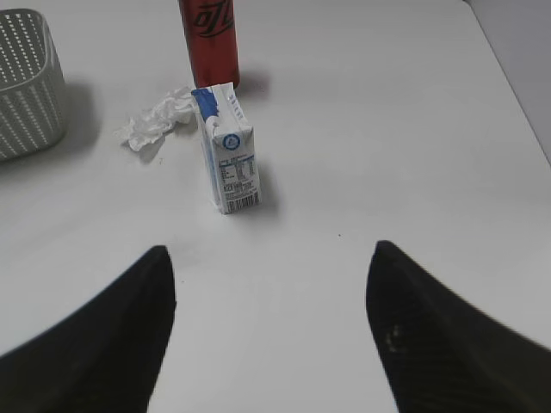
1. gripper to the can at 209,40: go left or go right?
Left, that's it.
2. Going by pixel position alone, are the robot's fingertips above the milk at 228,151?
No.
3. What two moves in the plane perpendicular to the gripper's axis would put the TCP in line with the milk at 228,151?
Aligning the claw with the milk at 228,151 in the gripper's frame takes 1.2 inches to the left and 1.5 inches down.
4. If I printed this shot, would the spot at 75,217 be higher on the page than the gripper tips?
Yes.
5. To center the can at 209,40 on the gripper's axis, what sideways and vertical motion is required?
Aligning the claw with the can at 209,40 in the gripper's own frame takes 2.3 inches to the left and 1.3 inches up.
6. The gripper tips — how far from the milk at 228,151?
The fingertips are 8.8 inches from the milk at 228,151.
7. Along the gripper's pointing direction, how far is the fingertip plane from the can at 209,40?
14.7 inches along the approach axis.
